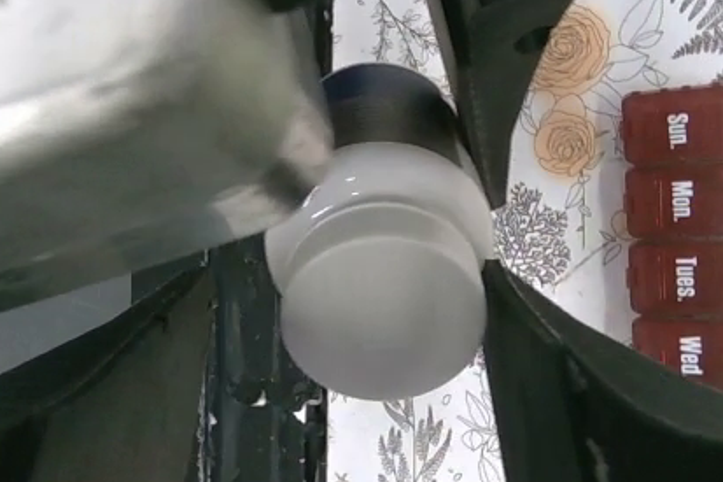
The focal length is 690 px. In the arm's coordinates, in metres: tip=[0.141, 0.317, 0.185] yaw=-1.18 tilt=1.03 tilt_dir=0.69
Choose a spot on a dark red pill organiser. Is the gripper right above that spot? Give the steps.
Dark red pill organiser: at (685, 202)
Spot straight below the gripper: (346, 281)
Error right in the image ≈ 0.065 m
Error up in the image ≈ 0.025 m
Image right, in the arm's axes = (cos(yaw), sin(yaw)) = (cos(-1.18), sin(-1.18)) = (0.381, -0.925)
Image up, in the arm's axes = (-sin(yaw), cos(yaw)) = (0.925, 0.381)
Move = error right * image right + error up * image up = 0.065 * (0.381, -0.925) + 0.025 * (0.925, 0.381) = (0.048, -0.051) m
New position = tip + move = (0.141, 0.317) + (0.048, -0.051) = (0.189, 0.266) m
Length of the move = sqrt(0.048^2 + (-0.051)^2) = 0.070 m
Lined up (within 0.02 m)? 0.070 >= 0.02, so no
